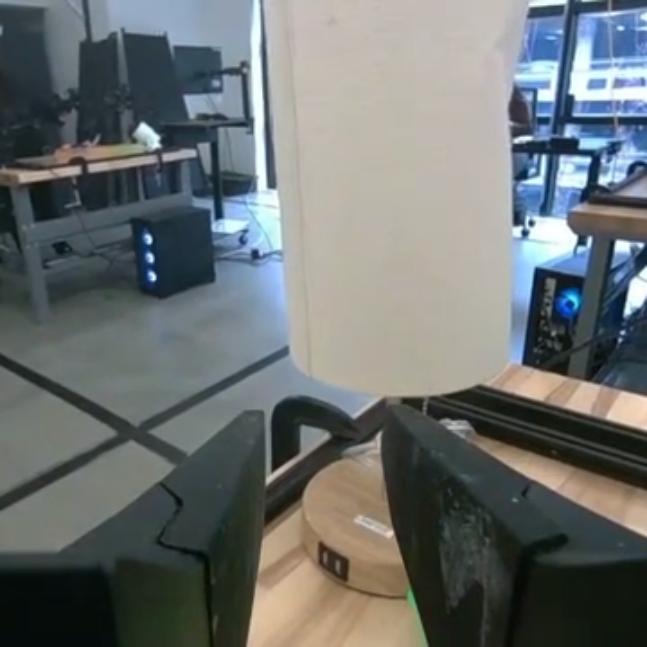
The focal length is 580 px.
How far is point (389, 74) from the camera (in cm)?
30.2
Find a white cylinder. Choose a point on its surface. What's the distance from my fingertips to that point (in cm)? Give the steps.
Where the fingertips would meet: at (330, 431), depth ≈ 11.0 cm
White cylinder: at (390, 70), depth ≈ 30.1 cm
Forward = object depth - fingertip depth = 30.1 - 11.0 = 19.1 cm
Right of the fingertips ≈ 4.9 cm
Down from the fingertips ≈ -15.3 cm
Straight-line distance = √(forward² + right² + down²) = √(19.1² + 4.9² + (-15.3)²) = 25.0 cm
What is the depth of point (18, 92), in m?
3.694
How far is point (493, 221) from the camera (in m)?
0.337
